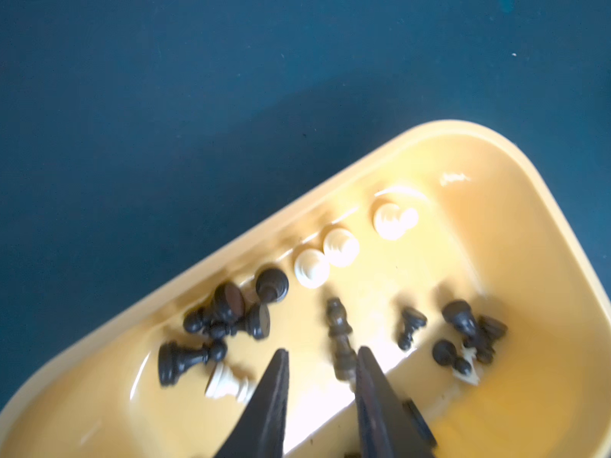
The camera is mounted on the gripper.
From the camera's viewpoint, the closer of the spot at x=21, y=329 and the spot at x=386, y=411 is the spot at x=386, y=411.
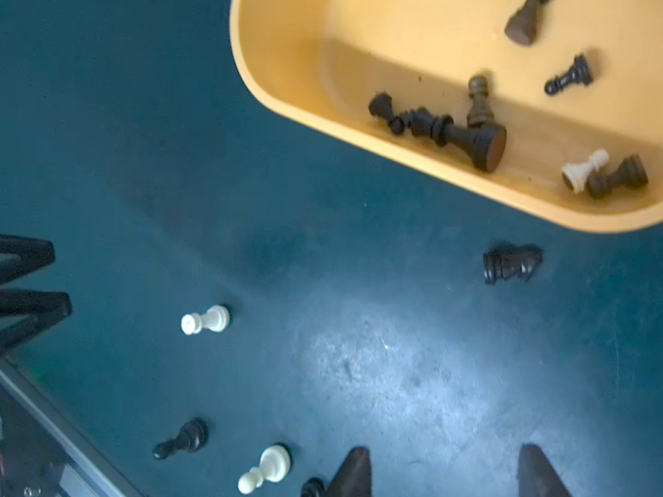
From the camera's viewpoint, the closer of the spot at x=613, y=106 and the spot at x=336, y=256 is the spot at x=613, y=106.
